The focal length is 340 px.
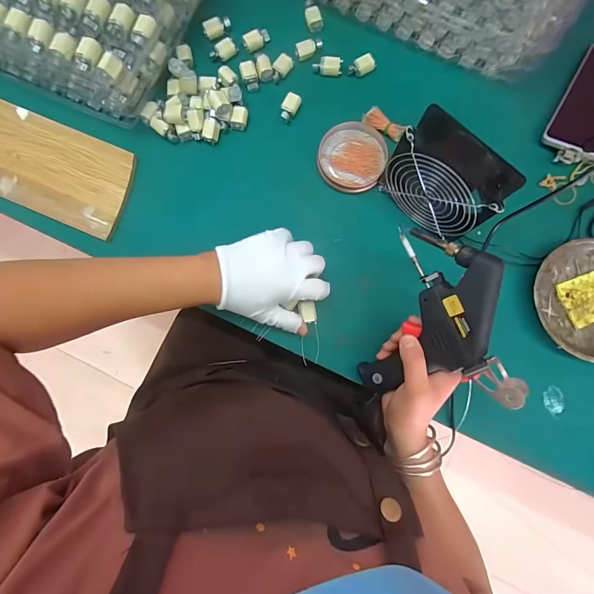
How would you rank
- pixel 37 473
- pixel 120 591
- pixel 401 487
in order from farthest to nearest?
1. pixel 401 487
2. pixel 37 473
3. pixel 120 591

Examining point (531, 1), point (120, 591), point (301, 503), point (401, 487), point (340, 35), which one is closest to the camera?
point (120, 591)

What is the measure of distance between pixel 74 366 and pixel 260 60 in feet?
3.36

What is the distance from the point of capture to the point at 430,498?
37.8cm

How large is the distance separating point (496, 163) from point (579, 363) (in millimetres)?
258

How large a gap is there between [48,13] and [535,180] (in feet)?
2.10

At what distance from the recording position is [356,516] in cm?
26.1

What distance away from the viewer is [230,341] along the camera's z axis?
21.26 inches

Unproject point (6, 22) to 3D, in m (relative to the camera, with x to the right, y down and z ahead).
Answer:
(-0.334, -0.315, 0.386)

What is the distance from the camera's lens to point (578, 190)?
17.09 inches

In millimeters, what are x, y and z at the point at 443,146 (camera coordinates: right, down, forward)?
(144, -148, 331)

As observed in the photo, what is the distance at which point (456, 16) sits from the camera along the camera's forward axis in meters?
0.41

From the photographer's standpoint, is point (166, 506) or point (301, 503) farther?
point (301, 503)

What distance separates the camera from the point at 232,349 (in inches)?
20.88

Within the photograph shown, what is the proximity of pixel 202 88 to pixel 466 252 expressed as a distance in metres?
0.39

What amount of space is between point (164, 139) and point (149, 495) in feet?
1.35

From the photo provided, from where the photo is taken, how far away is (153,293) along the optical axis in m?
0.33

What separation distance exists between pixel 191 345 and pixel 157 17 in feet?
1.42

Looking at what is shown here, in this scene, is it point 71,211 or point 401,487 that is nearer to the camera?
point 401,487

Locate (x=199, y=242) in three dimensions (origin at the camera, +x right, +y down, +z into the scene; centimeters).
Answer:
(-13.4, -7.5, 46.1)

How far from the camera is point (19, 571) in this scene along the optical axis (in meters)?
0.15

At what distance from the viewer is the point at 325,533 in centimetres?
24.6
